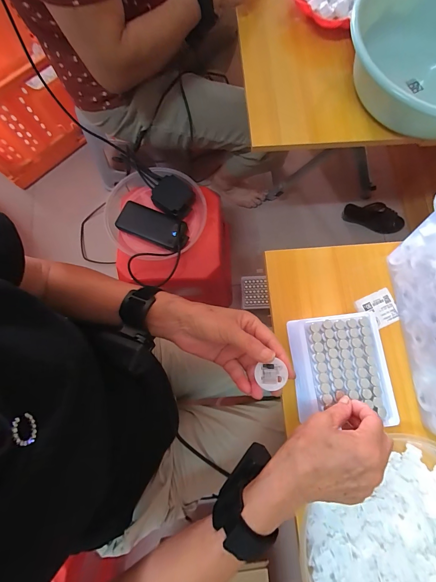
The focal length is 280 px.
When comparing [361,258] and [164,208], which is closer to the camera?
[361,258]

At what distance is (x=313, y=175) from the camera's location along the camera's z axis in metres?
1.01

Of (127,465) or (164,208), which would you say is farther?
(164,208)

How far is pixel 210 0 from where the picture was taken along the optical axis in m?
0.47

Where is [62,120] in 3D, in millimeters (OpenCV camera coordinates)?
(-468, -517, 861)

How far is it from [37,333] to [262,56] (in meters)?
0.64

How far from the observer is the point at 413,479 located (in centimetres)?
34.5

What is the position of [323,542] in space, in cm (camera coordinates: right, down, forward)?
(12.3, 28.7, 33.4)

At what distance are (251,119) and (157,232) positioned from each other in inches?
12.83

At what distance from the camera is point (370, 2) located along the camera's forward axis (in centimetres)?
43.3

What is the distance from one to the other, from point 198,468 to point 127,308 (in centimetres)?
27.2

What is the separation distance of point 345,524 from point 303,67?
2.491 feet

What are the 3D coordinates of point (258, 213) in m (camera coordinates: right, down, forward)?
(0.142, -0.269, 0.955)

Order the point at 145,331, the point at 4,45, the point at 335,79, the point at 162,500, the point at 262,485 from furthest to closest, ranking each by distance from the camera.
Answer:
1. the point at 4,45
2. the point at 335,79
3. the point at 162,500
4. the point at 145,331
5. the point at 262,485

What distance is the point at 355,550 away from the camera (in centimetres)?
31.7

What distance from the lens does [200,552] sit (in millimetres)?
259

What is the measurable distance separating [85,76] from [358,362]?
0.65 meters

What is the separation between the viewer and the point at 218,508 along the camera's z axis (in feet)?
0.91

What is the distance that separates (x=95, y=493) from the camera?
28.3 cm

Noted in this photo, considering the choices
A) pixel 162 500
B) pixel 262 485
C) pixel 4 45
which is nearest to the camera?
pixel 262 485

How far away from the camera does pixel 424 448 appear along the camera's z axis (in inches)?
14.29

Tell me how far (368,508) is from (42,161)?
3.704 feet
